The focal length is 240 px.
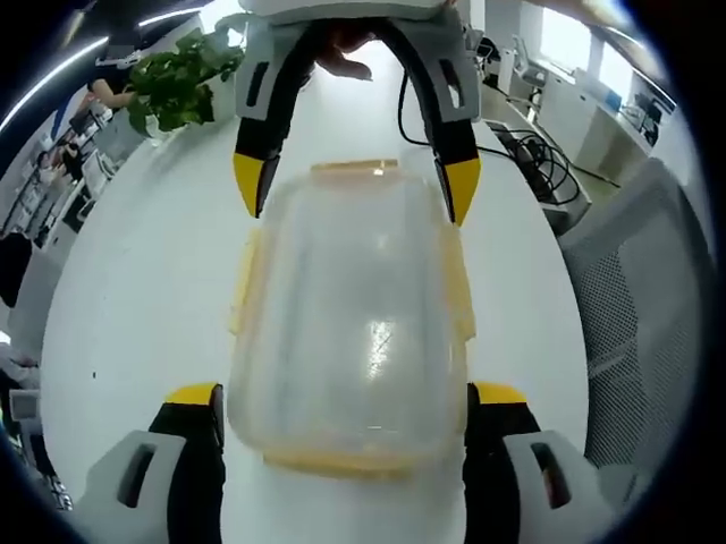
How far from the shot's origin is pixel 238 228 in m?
0.243

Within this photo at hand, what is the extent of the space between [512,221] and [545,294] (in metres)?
0.081

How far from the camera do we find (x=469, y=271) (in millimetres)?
185

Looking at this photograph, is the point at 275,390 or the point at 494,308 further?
the point at 494,308

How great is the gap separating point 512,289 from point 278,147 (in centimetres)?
20.3

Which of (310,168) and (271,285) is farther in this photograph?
(310,168)

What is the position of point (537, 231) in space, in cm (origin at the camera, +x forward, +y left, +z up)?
(19.3, -18.4, 4.3)

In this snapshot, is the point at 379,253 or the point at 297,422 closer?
the point at 297,422

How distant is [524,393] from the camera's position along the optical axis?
132 mm

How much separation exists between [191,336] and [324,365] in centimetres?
14.8

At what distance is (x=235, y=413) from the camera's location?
150 mm

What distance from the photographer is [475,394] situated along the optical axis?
8.8cm

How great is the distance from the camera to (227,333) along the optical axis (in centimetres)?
18.7

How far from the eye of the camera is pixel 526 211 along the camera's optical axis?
0.678 ft

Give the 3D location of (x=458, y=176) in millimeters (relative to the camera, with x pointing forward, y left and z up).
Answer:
(122, -58, 56)

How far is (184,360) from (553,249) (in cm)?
38.1

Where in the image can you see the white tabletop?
[136, 272]

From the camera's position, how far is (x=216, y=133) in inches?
16.21
